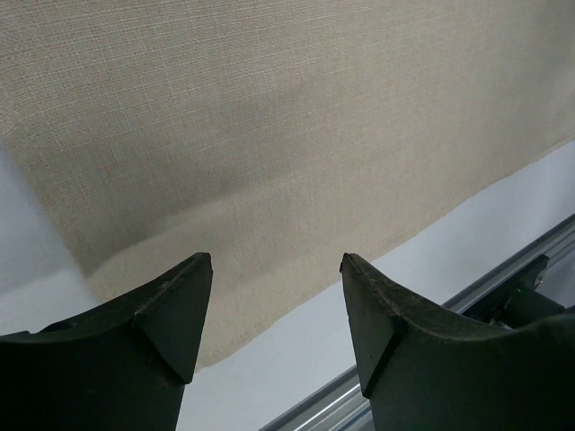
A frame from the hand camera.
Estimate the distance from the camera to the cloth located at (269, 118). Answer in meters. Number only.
0.166
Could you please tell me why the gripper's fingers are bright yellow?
The gripper's fingers are actually black, not bright yellow.
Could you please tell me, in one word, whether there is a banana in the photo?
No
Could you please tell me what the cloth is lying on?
The cloth is lying on a white surface.
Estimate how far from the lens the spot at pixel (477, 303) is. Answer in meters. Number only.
0.428
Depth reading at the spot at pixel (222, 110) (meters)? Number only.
0.152
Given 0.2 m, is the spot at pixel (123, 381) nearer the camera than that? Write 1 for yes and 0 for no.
1
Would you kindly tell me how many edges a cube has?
A cube has twelve edges.
